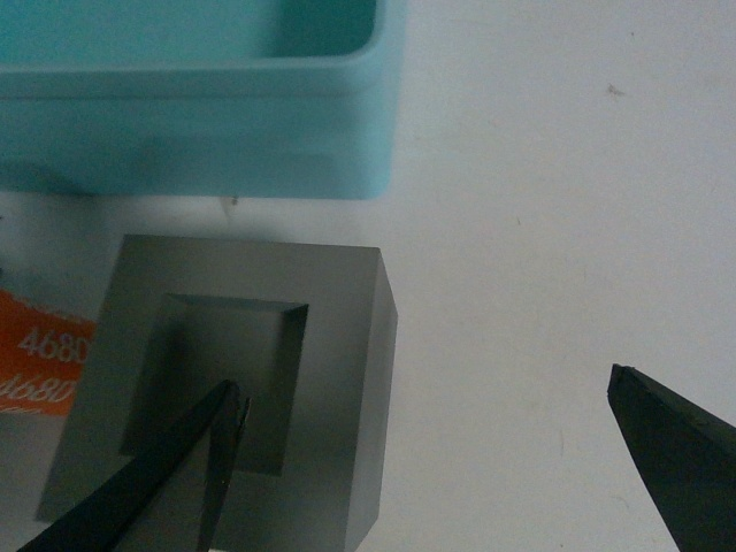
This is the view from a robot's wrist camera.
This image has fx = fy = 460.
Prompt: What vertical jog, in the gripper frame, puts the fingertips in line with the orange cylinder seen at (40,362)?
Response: Down by 1.9 in

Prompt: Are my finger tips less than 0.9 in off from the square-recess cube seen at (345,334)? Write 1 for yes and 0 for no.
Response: 0

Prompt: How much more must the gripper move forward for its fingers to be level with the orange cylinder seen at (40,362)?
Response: About 2.5 in

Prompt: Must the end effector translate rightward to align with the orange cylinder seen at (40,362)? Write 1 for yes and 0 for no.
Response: 0

